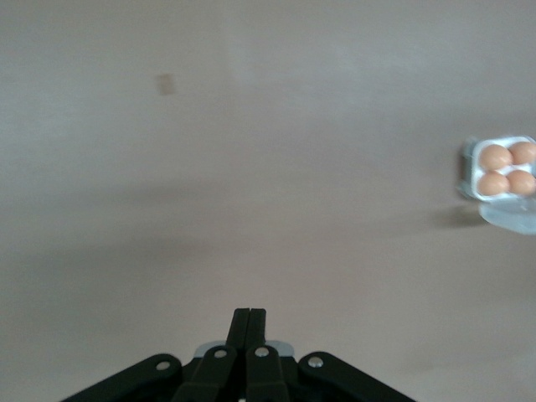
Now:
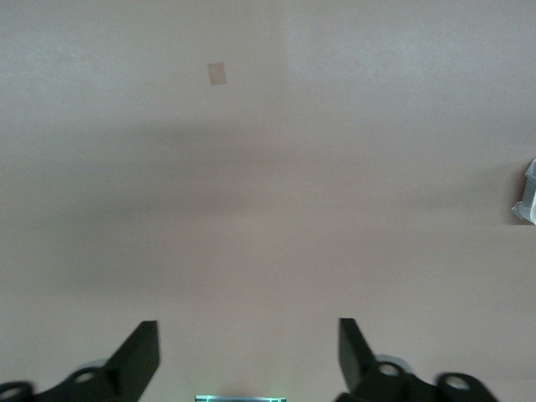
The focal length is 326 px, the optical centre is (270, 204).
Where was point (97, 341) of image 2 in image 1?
[61, 378]
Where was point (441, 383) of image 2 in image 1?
on the gripper
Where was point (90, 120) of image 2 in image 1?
[43, 139]
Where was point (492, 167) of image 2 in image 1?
[433, 151]
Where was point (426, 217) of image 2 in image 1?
[382, 204]
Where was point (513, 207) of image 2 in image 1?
[458, 186]
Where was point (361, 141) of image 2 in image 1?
[310, 136]
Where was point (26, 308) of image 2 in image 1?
out of view
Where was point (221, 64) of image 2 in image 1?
[170, 75]
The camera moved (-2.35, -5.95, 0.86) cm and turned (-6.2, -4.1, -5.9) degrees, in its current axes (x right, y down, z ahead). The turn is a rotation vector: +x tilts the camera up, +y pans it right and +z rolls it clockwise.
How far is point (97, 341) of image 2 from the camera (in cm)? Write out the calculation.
Match in image 1: (61, 378)
Lens distortion: small
With the camera's turn undone = (61, 378) rotated by (6.2, 4.1, 5.9) degrees = (88, 310)
Shift in y = 310 - 341 = -31 px
Pixels from centre = 310 - 204 = 106 px
Depth = (focal length * move down - pixels from centre * move ahead) / shift = (326 * (-5.95) - 106 * 0.86) / (-31) = (-1939.7 - 91.16) / (-31) = -2030.86 / (-31) = 65.5 cm
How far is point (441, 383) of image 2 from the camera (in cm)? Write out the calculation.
Match in image 1: it moves with the camera, so can't triangulate
Estimated depth ~ 9.8 cm
